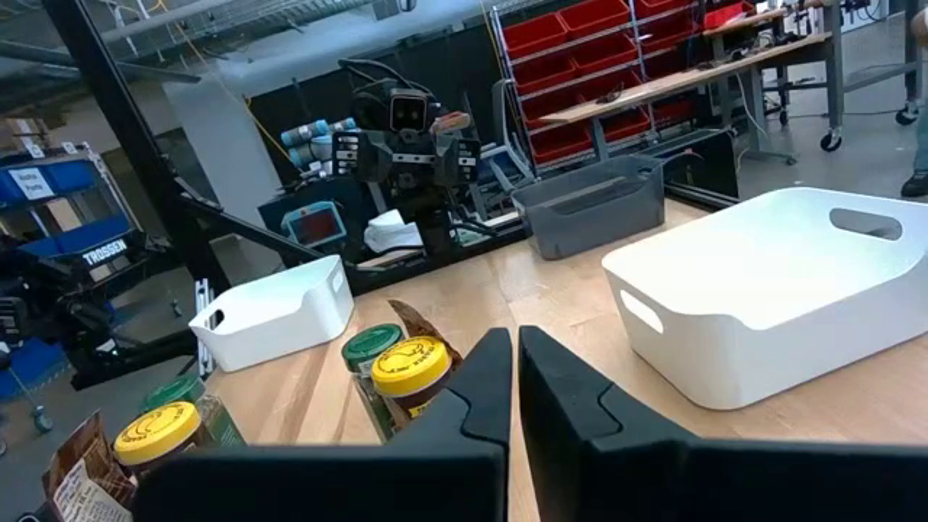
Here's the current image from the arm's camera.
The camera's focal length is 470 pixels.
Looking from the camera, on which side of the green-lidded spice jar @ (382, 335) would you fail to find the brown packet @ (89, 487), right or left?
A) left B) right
B
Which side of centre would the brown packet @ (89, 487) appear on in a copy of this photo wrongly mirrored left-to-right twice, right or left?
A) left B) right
A
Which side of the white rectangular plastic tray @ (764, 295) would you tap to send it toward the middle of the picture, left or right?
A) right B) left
A
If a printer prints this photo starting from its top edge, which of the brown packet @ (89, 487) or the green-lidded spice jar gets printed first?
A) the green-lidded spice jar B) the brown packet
A
